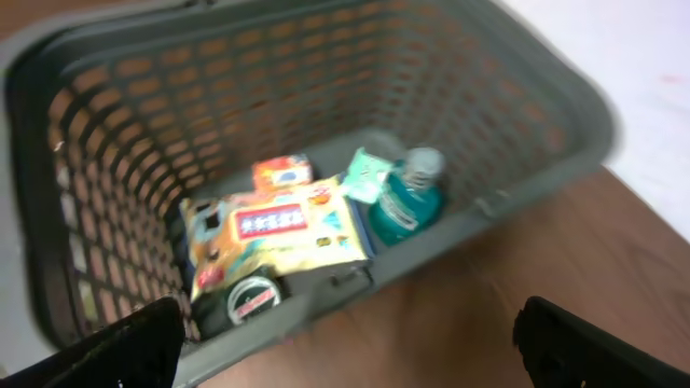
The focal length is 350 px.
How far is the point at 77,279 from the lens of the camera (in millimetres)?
219

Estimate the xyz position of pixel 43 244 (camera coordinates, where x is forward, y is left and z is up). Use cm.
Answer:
(20.6, 18.1, -3.0)

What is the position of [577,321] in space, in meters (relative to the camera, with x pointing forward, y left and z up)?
(0.074, -0.049, -0.027)

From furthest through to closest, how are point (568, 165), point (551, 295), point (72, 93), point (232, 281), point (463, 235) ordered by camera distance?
1. point (551, 295)
2. point (232, 281)
3. point (72, 93)
4. point (568, 165)
5. point (463, 235)

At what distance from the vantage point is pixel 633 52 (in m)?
0.519

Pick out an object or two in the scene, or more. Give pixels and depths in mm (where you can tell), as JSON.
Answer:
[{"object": "round tin", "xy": [250, 300], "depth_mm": 387}, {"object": "green sachet", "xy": [367, 171], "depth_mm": 490}, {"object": "grey mesh basket", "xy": [507, 102]}, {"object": "teal bottle", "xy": [408, 199], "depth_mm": 365}, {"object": "flat yellow packet", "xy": [274, 234], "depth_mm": 418}, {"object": "small orange box", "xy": [283, 171], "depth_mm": 462}]

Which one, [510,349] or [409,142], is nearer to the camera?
[510,349]

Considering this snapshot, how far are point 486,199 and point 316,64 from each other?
0.278m

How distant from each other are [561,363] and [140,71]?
0.369 meters

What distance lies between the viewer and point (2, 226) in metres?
0.192

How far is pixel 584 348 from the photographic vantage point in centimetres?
6.7

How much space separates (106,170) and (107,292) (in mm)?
138

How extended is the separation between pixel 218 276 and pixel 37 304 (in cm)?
22.2

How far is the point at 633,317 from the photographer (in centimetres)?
47.6

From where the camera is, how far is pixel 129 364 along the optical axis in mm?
77

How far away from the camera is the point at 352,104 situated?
19.98 inches

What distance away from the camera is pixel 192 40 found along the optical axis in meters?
0.318

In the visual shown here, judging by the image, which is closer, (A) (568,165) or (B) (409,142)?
(A) (568,165)
